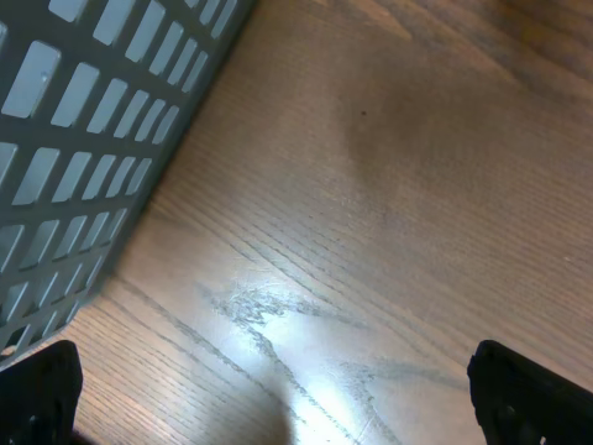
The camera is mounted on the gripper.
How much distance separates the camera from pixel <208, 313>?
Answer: About 295 mm.
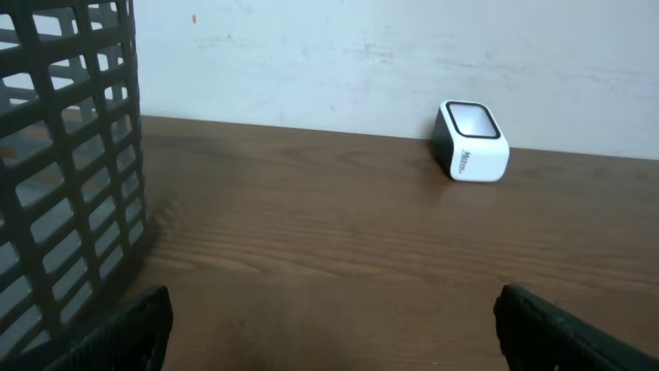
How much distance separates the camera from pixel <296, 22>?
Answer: About 517 mm.
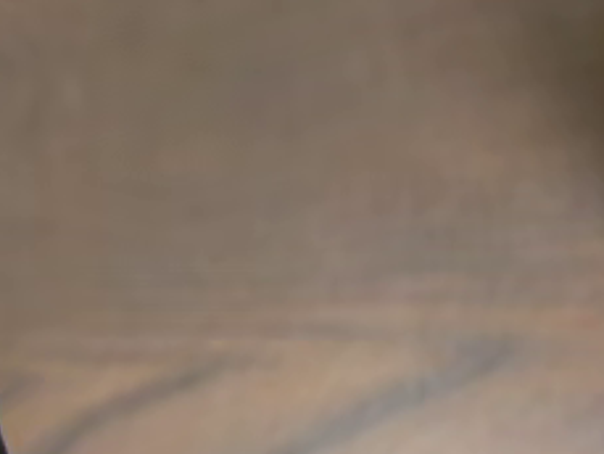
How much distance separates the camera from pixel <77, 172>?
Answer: About 388 mm.
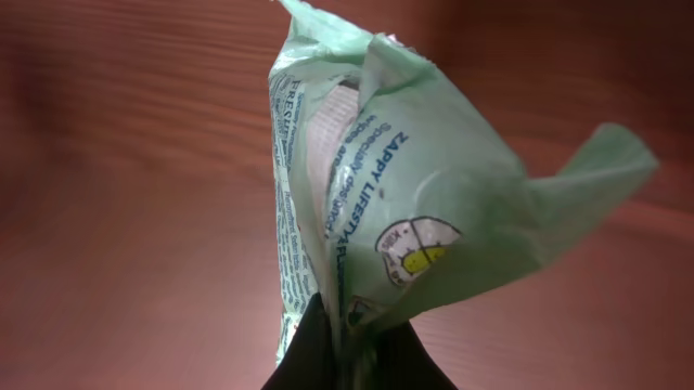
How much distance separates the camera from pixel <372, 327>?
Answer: About 73 mm.
